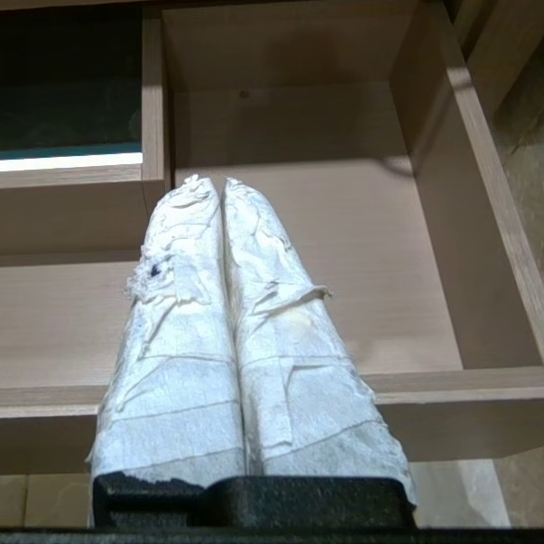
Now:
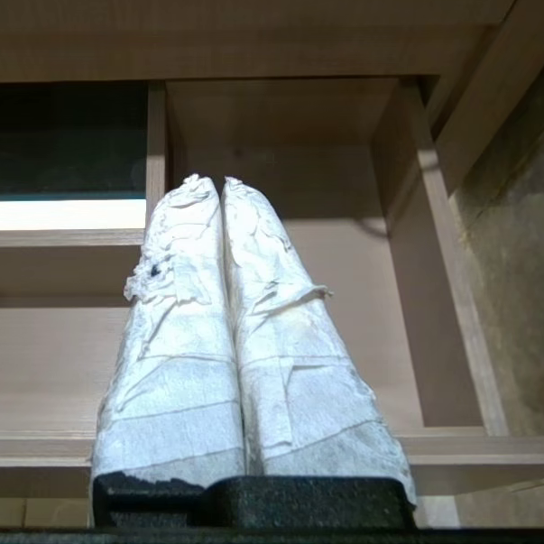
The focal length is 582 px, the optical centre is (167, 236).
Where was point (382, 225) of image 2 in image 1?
[407, 163]
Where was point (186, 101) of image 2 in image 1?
[185, 33]
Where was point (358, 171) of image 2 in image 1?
[378, 108]
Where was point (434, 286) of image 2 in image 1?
[474, 216]
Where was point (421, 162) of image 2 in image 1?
[452, 81]
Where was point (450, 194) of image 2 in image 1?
[481, 130]
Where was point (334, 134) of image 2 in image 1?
[350, 68]
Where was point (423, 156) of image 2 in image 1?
[454, 75]
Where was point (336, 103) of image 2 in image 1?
[352, 28]
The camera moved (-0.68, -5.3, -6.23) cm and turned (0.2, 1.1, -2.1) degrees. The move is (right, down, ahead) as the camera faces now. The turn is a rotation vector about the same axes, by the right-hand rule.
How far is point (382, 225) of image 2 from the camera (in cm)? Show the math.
Same point in image 1: (407, 163)
Lens distortion: small
Corrected for the turn = (407, 163) rotated by (-0.2, -1.1, 2.1) degrees = (396, 174)
Parallax in y = 174 - 225 = -51 px
Pixels from centre = 174 - 236 = -62 px
Depth = (focal length * move down - pixels from centre * move ahead) / parallax = (582 * (-5.3) - (-62) * (-6.23)) / (-51) = (-3084.6 - 386.26) / (-51) = -3470.86 / (-51) = 68.1 cm
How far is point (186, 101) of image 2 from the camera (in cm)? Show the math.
Same point in image 1: (185, 33)
Lens distortion: small
Corrected for the turn = (185, 33) rotated by (-0.2, -1.1, 2.1) degrees = (181, 36)
Parallax in y = 36 - 101 = -65 px
Pixels from centre = 36 - 236 = -200 px
Depth = (focal length * move down - pixels from centre * move ahead) / parallax = (582 * (-5.3) - (-200) * (-6.23)) / (-65) = (-3084.6 - 1246) / (-65) = -4330.6 / (-65) = 66.6 cm
